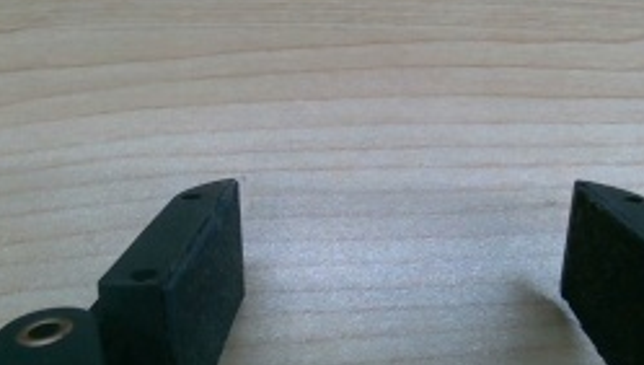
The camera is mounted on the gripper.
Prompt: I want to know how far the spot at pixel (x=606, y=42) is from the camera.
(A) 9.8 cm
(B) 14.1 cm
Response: (B) 14.1 cm

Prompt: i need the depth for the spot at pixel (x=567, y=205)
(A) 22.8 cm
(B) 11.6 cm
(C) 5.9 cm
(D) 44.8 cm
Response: (B) 11.6 cm

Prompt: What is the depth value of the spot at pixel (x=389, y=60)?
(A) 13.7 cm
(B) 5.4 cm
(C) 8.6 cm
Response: (A) 13.7 cm

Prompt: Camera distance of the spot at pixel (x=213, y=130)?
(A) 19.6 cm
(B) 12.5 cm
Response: (B) 12.5 cm

